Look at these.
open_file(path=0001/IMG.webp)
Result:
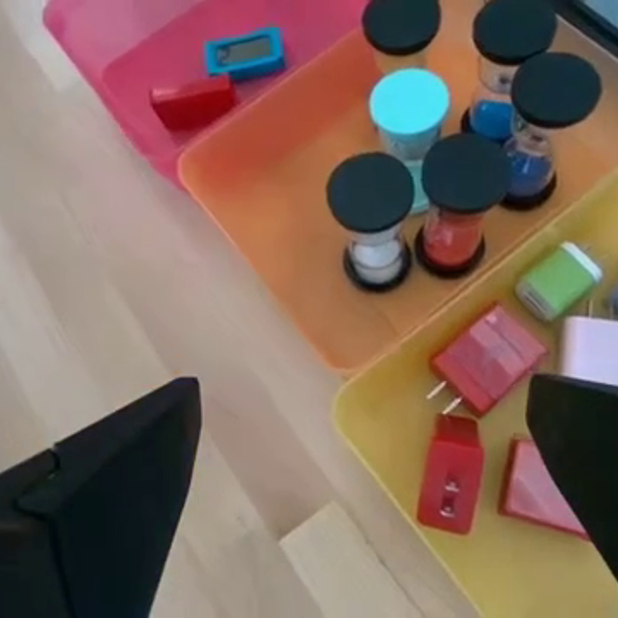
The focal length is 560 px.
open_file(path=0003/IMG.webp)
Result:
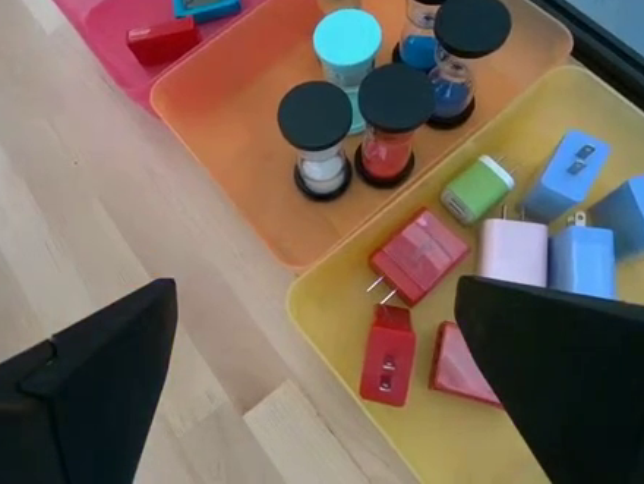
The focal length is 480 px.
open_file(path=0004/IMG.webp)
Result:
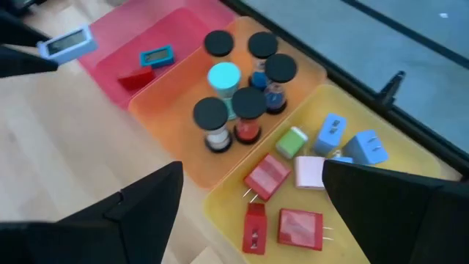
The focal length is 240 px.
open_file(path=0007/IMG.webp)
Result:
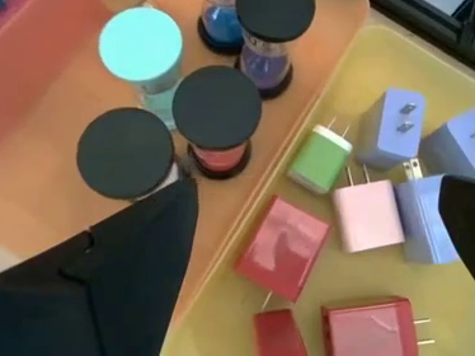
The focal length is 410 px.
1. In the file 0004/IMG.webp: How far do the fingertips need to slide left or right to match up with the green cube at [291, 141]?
right by 75 mm
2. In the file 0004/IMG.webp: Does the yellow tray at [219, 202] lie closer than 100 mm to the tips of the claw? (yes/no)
no
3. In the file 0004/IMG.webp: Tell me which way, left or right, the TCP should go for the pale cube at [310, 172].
right
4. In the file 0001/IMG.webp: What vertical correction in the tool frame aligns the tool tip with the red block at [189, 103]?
up by 52 mm
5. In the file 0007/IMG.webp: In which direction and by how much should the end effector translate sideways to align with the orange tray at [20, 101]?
left by 199 mm
